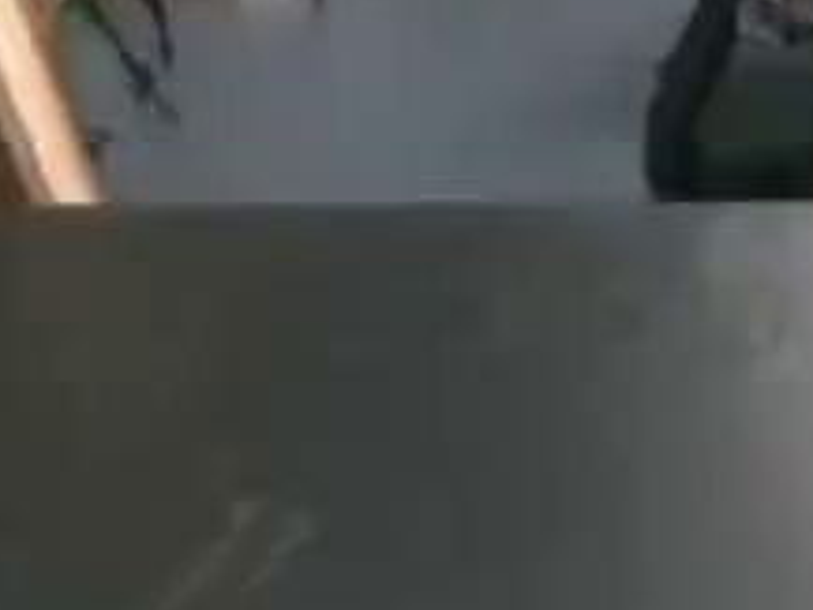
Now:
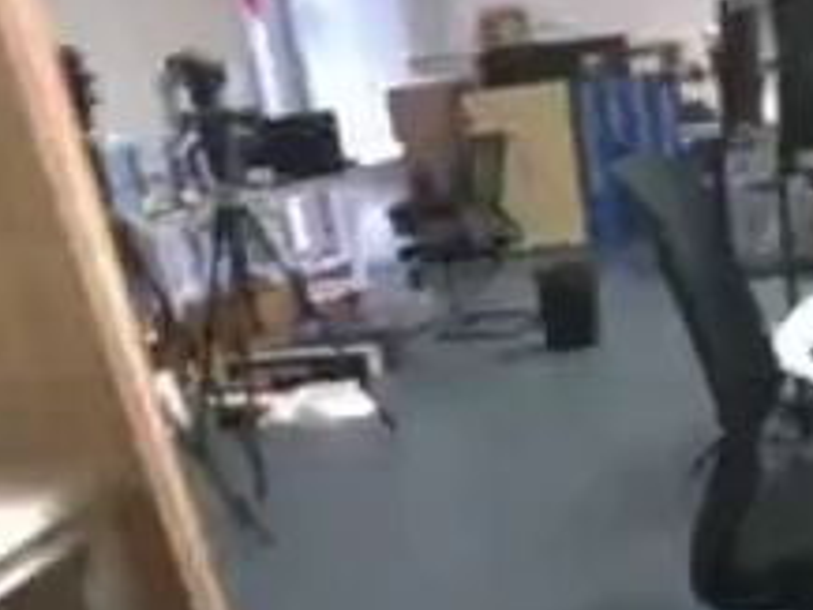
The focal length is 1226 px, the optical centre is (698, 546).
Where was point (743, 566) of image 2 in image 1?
[707, 147]
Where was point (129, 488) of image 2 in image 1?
out of view
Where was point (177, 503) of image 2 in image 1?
out of view
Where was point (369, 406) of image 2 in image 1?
out of view
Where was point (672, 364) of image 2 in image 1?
out of view
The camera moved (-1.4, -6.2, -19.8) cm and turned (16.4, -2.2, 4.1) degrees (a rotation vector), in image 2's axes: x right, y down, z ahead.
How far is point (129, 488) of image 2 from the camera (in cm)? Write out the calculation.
In image 1: out of view, so can't triangulate
Depth by eye ~ 132.4 cm
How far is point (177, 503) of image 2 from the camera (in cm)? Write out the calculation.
In image 1: out of view, so can't triangulate
Depth by eye ~ 122.0 cm
